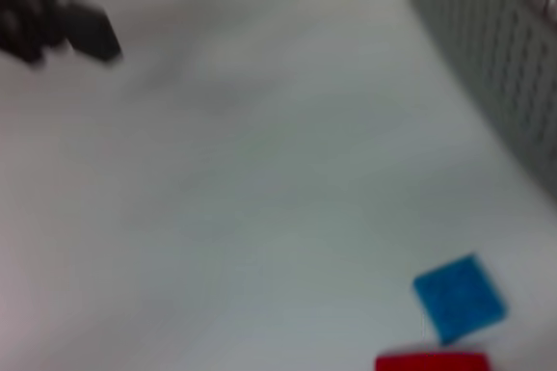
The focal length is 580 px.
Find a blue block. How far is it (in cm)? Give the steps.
Pixel: (461, 299)
Endpoints: (445, 265), (474, 330)
Size in the image = √((474 - 445)² + (330 - 265)²) = 71 px
True size ≈ 3.2 cm
Distance = focal length · true size / size in the image = 580 · 3.2 / 71 = 26.1 cm
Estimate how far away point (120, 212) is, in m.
0.34
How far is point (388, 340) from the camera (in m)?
0.28
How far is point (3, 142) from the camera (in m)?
0.39
